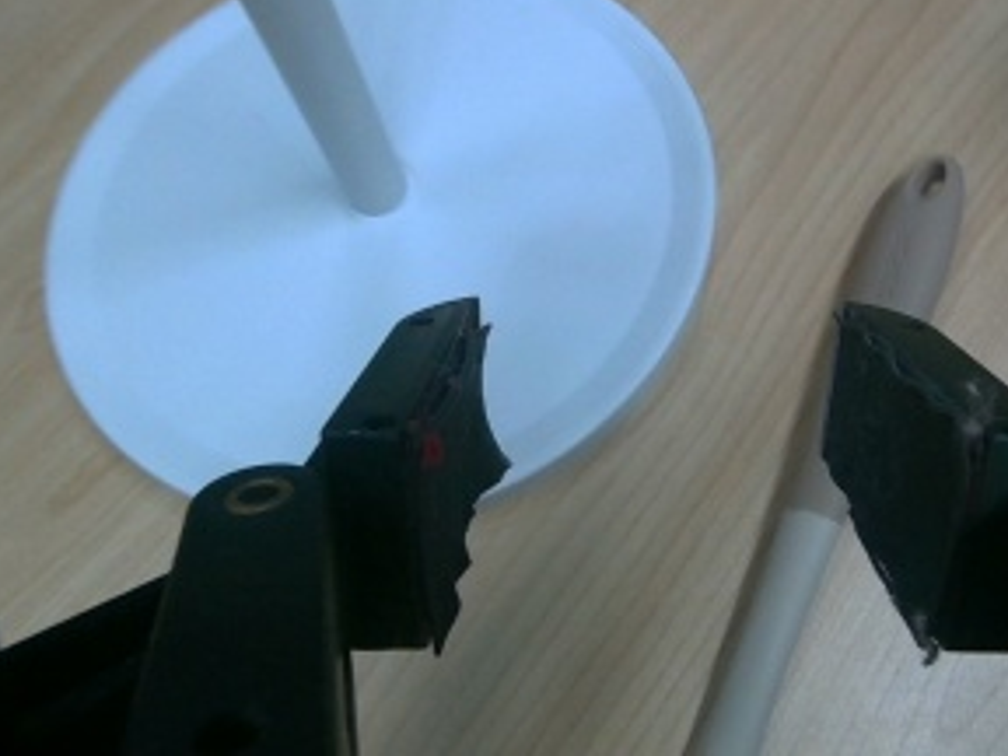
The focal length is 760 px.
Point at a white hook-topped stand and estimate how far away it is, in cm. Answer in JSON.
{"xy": [236, 278], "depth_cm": 22.7}
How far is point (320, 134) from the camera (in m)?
0.202
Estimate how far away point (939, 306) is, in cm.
22.1
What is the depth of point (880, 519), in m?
0.091
